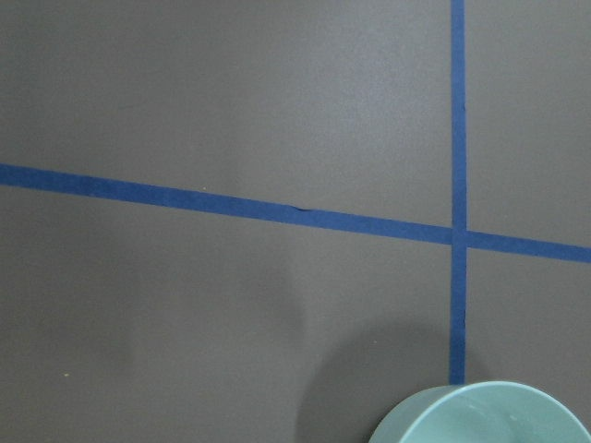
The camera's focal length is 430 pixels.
Looking at this photo, what's the depth of the surface at (365, 269)?
1. 109 mm
2. 54 mm
3. 223 mm
Answer: 3.
Quick one: depth of the surface at (114, 394)?
1. 190 mm
2. 329 mm
Answer: 1.
distance from camera to the surface at (456, 74)?
1. 123 mm
2. 253 mm
Answer: 2.
How far from the camera would you say the surface at (383, 90) is?
1. 57 mm
2. 149 mm
3. 93 mm
4. 241 mm
Answer: 4.
How much is the distance from the surface at (456, 74) to the surface at (365, 269)?
1. 130 mm
2. 338 mm
3. 209 mm
4. 544 mm
Answer: 1.
Based on this photo, what's the distance between the surface at (383, 90) and the surface at (114, 394)?
1. 111 mm
2. 379 mm
3. 205 mm
4. 700 mm
Answer: 3.
Depth estimate for the surface at (282, 17), please.
1. 131 mm
2. 234 mm
Answer: 2.
which one is more distant the surface at (21, 138) or the surface at (281, 36)
1. the surface at (21, 138)
2. the surface at (281, 36)
Answer: 2.
